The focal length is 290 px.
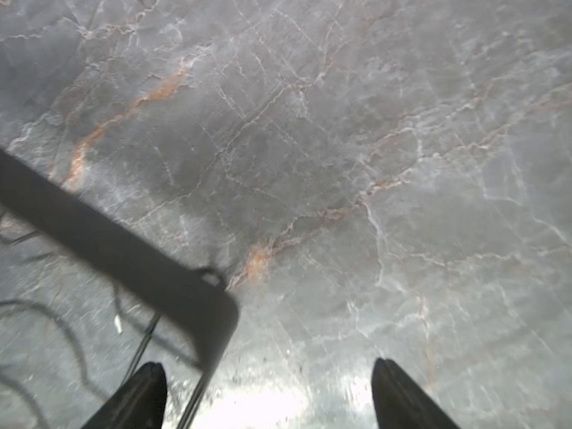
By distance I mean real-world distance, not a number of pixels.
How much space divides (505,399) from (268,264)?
0.131 meters

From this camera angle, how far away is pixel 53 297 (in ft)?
0.503

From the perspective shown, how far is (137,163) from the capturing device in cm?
15.2

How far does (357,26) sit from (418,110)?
0.050m

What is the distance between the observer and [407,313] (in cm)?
14.9

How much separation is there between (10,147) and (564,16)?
0.295 meters

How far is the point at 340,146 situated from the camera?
0.487ft

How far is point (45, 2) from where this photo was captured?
153 mm

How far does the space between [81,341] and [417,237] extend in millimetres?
187

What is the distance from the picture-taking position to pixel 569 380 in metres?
0.146

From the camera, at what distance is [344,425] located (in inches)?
5.96

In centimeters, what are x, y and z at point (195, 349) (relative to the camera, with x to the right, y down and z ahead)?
(-4.9, 6.8, 15.2)

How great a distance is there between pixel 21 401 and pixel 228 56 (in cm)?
21.5

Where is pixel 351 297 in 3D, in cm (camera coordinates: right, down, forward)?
(3.3, 4.0, 15.0)

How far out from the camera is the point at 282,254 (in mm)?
151

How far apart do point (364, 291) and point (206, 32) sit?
0.497 ft

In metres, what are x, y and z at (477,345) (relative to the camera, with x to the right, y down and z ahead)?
(0.094, 0.060, 0.148)

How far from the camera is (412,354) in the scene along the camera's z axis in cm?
14.9
